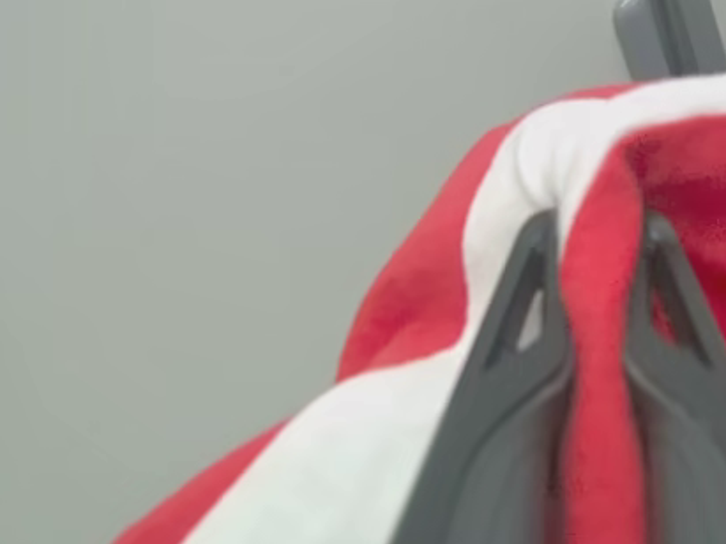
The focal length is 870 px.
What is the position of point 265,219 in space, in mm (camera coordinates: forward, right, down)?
(640, -63, -38)

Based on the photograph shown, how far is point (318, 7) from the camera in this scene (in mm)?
597

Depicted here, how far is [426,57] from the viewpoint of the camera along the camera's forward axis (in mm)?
650

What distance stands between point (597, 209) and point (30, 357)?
55.6 centimetres

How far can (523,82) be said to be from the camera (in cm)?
70.2

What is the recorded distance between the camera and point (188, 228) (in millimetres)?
616

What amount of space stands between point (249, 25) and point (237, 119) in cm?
6.2

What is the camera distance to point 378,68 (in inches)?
25.00

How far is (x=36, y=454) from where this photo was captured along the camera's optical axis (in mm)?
628

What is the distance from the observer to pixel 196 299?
0.640 metres

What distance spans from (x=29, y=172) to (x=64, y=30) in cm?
8.4

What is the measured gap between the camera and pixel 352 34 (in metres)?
0.615

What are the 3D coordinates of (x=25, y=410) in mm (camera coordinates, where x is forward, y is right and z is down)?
(613, -198, 82)

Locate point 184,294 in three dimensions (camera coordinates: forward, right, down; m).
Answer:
(0.633, -0.113, 0.013)

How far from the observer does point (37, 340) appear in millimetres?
599
